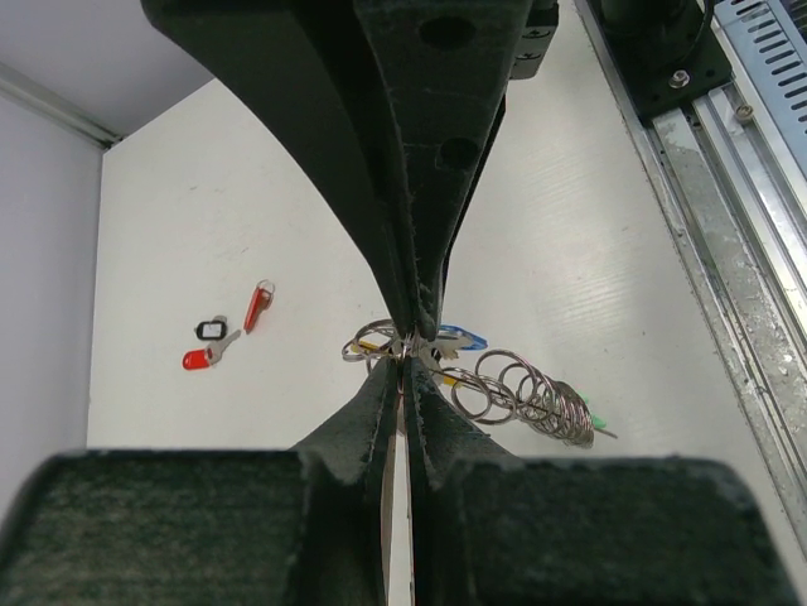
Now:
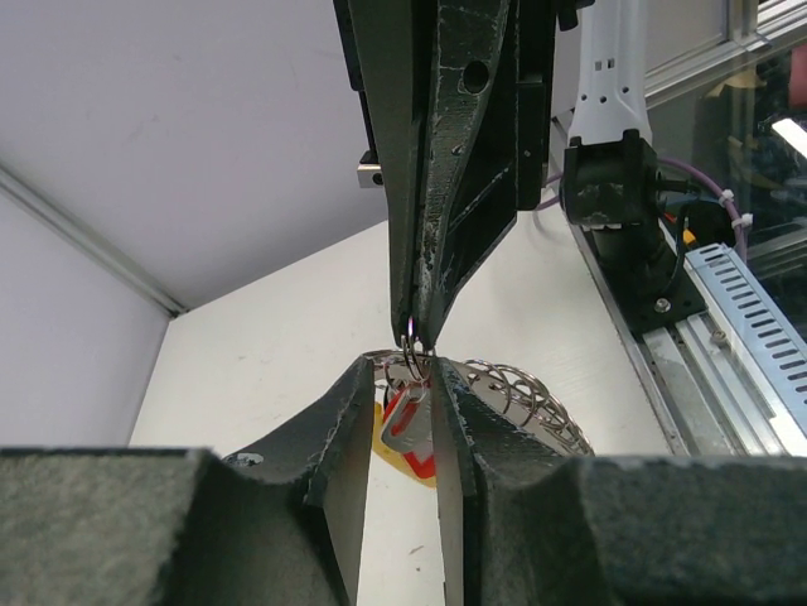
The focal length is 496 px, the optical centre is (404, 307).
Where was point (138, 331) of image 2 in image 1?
[69, 169]
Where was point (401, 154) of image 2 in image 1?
moved
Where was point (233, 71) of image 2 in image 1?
out of view
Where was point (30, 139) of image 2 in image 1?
out of view
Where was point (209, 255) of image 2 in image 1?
[128, 66]
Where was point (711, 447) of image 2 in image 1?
[721, 243]
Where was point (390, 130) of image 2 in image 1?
moved
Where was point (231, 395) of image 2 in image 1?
[191, 232]
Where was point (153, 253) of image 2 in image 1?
[56, 69]
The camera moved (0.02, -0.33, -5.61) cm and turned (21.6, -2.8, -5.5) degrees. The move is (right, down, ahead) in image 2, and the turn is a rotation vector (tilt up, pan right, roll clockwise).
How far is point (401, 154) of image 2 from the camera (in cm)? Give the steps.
In image 1: it moved, so can't triangulate
Estimated depth ≈ 15.1 cm
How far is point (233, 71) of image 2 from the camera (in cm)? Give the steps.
In image 1: out of view, so can't triangulate
Estimated depth ≈ 64.6 cm
